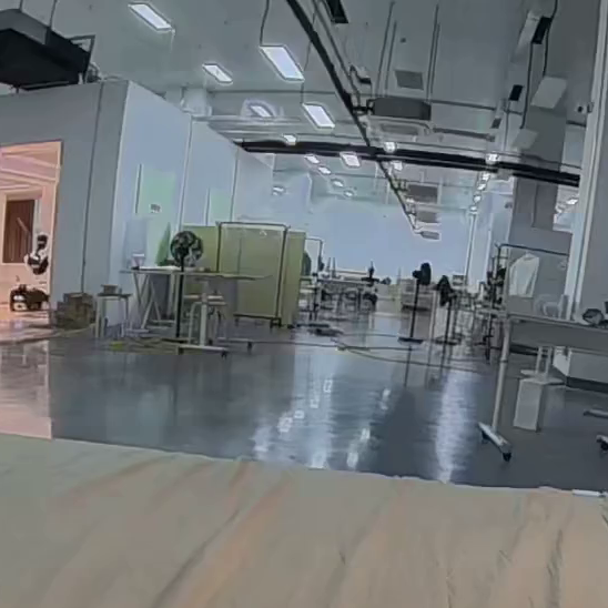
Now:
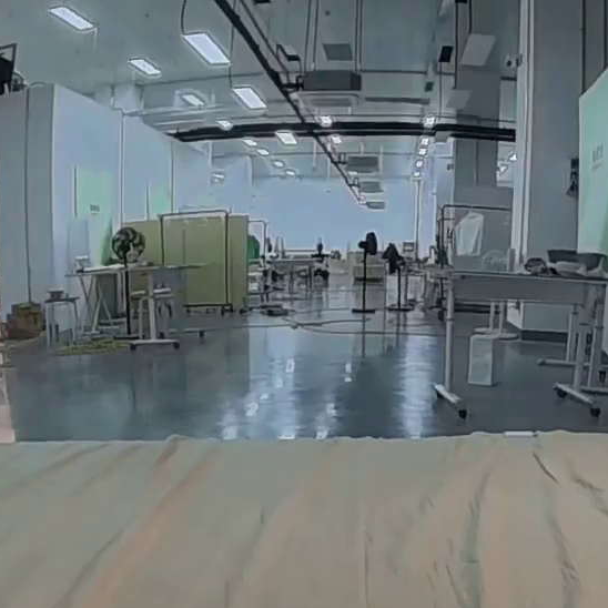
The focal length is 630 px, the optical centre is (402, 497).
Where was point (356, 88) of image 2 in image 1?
[425, 117]
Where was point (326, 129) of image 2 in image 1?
[390, 155]
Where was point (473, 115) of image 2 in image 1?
[536, 157]
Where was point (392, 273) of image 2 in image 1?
[442, 305]
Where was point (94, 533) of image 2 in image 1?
[170, 552]
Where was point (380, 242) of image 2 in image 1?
[433, 273]
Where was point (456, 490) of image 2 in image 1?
[533, 548]
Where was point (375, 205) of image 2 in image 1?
[429, 235]
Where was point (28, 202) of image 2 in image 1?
[90, 194]
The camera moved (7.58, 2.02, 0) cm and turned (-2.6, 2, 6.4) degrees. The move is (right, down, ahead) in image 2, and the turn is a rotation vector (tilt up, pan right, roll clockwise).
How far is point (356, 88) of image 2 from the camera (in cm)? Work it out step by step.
Match in image 1: (425, 117)
Lens distortion: too large to triangulate
Estimated depth ≈ 650.1 cm
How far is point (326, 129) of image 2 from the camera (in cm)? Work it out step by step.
Match in image 1: (390, 155)
Lens distortion: too large to triangulate
Estimated depth ≈ 634.3 cm
